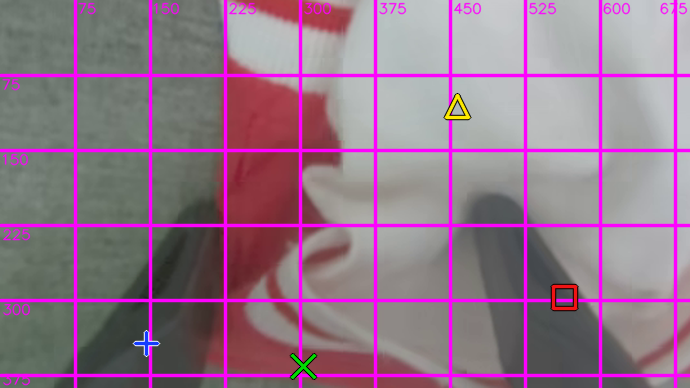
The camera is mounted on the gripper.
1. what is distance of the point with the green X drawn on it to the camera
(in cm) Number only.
10
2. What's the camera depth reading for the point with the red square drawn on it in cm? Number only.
8
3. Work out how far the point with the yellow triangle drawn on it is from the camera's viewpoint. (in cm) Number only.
9
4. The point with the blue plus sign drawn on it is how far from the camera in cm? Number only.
7
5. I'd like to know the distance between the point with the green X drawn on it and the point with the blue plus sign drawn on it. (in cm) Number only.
4
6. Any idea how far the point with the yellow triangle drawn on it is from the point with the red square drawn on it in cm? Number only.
3
